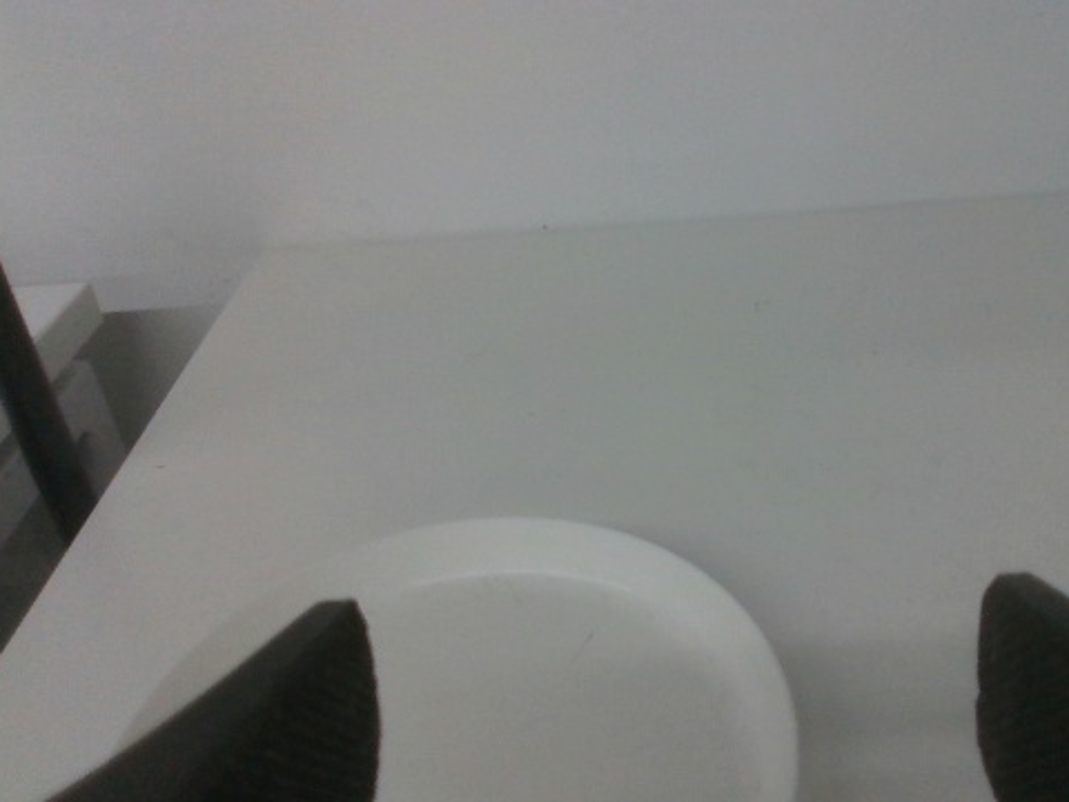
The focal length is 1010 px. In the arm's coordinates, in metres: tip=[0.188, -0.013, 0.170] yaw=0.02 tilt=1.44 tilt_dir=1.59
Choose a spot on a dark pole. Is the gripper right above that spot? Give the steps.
Dark pole: pixel (10, 333)
Spot straight below the gripper: below the picture
Error right in the picture: about -0.250 m
Error up in the picture: about 0.262 m
Picture right, in the arm's axes = (cos(yaw), sin(yaw)) = (cos(0.02), sin(0.02)) = (1.000, 0.020)
Picture up, in the arm's axes = (-sin(yaw), cos(yaw)) = (-0.020, 1.000)
Move = error right * picture right + error up * picture up = -0.250 * (1.000, 0.020) + 0.262 * (-0.020, 1.000) = (-0.255, 0.257) m
Goal = tip + move = (0.188, -0.013) + (-0.255, 0.257) = (-0.067, 0.244) m
Length of the move = sqrt((-0.255)^2 + 0.257^2) = 0.362 m
Lined up (within 0.02 m)? 0.362 >= 0.02, so no
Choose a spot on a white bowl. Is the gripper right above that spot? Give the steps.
White bowl: pixel (533, 669)
Spot straight below the gripper: below the picture
Error right in the picture: about -0.048 m
Error up in the picture: about 0.142 m
Picture right, in the arm's axes = (cos(yaw), sin(yaw)) = (cos(0.02), sin(0.02)) = (1.000, 0.020)
Picture up, in the arm's axes = (-sin(yaw), cos(yaw)) = (-0.020, 1.000)
Move = error right * picture right + error up * picture up = -0.048 * (1.000, 0.020) + 0.142 * (-0.020, 1.000) = (-0.051, 0.141) m
Goal = tip + move = (0.188, -0.013) + (-0.051, 0.141) = (0.137, 0.128) m
Length of the move = sqrt((-0.051)^2 + 0.141^2) = 0.150 m
Lined up (within 0.02 m)? 0.150 >= 0.02, so no
